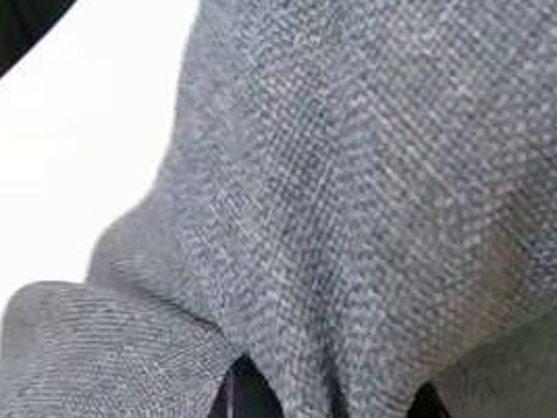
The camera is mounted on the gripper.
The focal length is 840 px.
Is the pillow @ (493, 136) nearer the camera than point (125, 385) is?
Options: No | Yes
Yes

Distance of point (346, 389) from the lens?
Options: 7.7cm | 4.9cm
7.7cm

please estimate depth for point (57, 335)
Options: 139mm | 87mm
139mm

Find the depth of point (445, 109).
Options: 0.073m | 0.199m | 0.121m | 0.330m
0.073m

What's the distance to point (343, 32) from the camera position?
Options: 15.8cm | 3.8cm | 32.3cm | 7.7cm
7.7cm

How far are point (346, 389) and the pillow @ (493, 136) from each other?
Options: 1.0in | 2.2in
1.0in

